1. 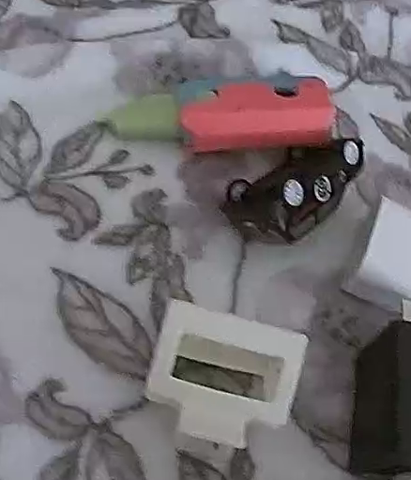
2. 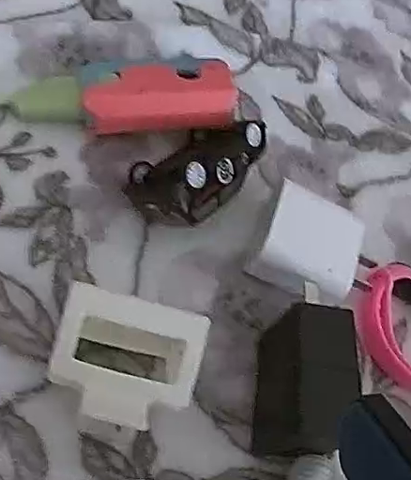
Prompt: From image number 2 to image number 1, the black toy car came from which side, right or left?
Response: left

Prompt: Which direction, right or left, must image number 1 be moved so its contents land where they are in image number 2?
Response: left

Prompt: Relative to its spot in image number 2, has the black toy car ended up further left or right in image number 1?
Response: right

